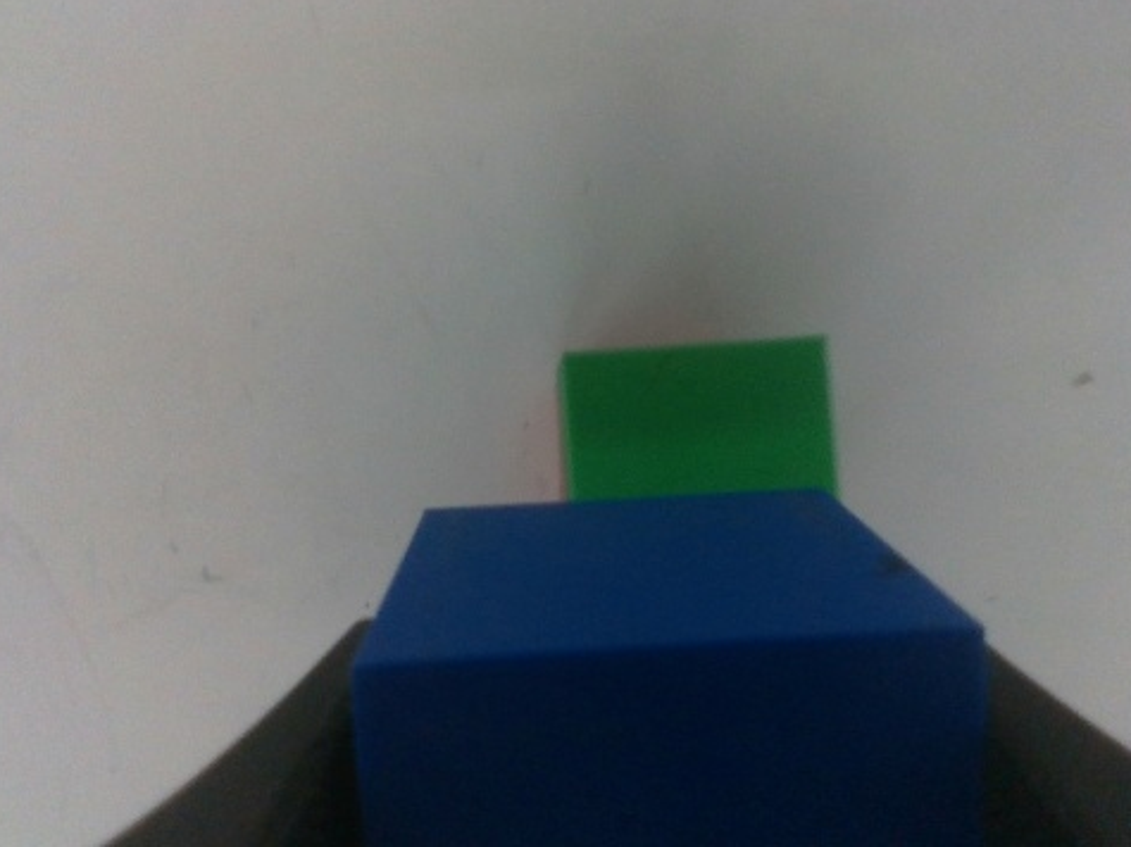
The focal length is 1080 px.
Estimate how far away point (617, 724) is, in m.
0.10
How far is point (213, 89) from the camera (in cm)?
28.5
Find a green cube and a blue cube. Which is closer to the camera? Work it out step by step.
Green cube: pixel (698, 417), depth ≈ 19.8 cm
Blue cube: pixel (677, 669), depth ≈ 9.9 cm
Comparison: 9.9 < 19.8
Closer: blue cube
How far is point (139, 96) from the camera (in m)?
0.28
